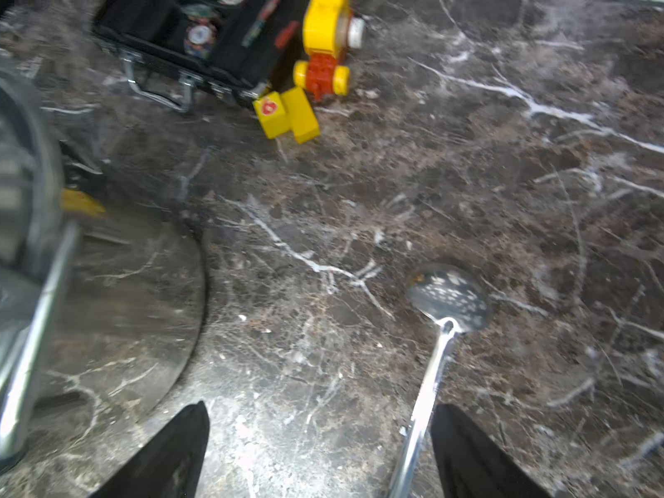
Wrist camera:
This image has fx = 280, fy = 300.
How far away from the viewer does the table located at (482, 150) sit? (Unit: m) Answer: 0.306 m
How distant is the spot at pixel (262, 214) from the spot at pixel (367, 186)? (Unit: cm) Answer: 11.9 cm
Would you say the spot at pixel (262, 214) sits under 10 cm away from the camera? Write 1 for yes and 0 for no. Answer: 0
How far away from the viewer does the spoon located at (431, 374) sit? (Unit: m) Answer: 0.232 m
